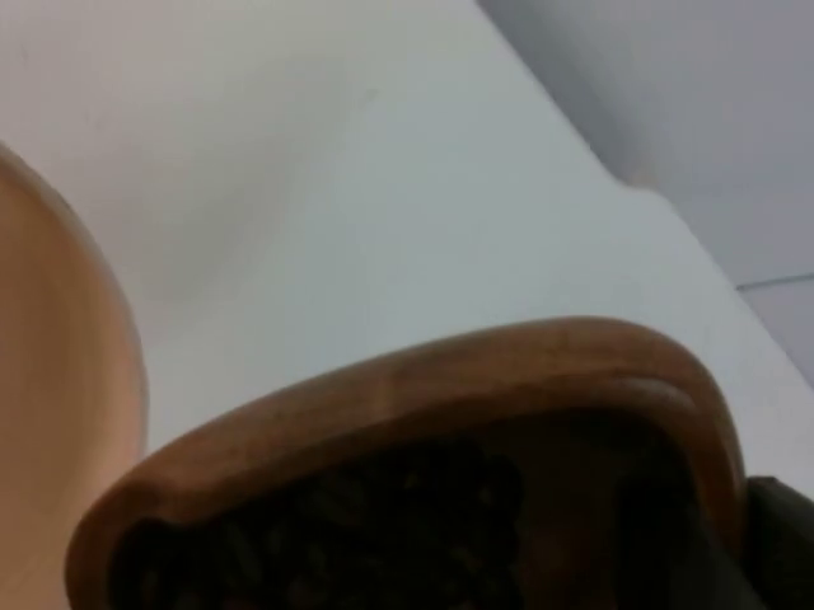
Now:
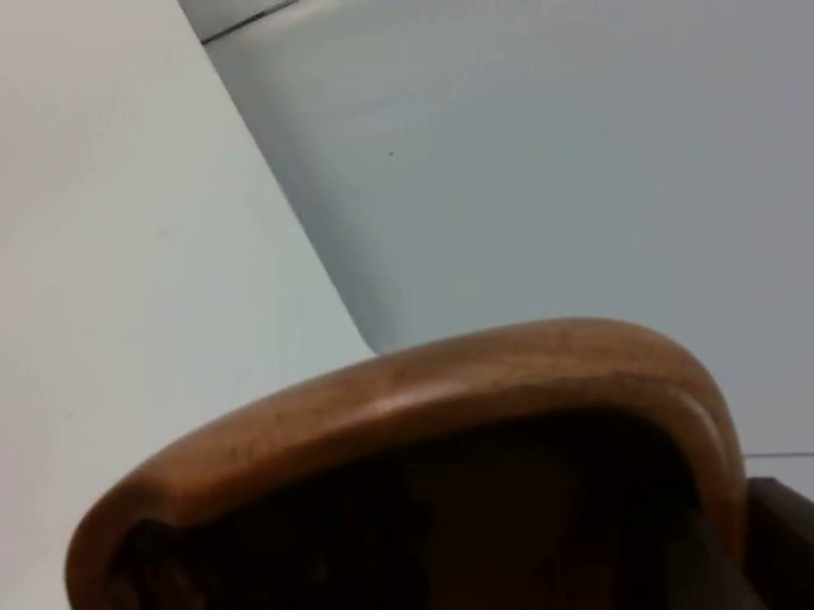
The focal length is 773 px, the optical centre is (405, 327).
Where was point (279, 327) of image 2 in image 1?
[502, 169]
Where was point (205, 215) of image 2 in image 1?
[401, 62]
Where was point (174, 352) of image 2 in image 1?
[397, 217]
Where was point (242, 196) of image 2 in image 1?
[437, 31]
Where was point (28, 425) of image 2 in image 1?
[272, 312]
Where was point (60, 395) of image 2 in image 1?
[295, 279]
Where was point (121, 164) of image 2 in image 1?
[304, 27]
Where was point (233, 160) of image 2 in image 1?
out of view
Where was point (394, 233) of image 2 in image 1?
[619, 29]
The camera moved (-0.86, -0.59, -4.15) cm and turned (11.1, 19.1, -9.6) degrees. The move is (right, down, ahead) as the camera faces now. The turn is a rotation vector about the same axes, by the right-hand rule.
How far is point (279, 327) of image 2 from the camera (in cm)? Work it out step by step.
Same point in image 1: (502, 169)
Lens distortion: small
With the camera's turn undone = (502, 169) rotated by (-11.1, -19.1, 9.6) degrees = (255, 317)
Parallax in x = 255 - 279 = -24 px
Pixels from centre = 255 - 405 = -150 px
Depth = (focal length * move right - pixels from centre * move ahead) / parallax = (773 * (-0.86) - (-150) * (-4.15)) / (-24) = (-664.78 - 622.5) / (-24) = -1287.28 / (-24) = 53.6 cm
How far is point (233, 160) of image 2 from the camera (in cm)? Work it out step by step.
Same point in image 1: out of view, so can't triangulate
Depth by eye ≈ 52.0 cm
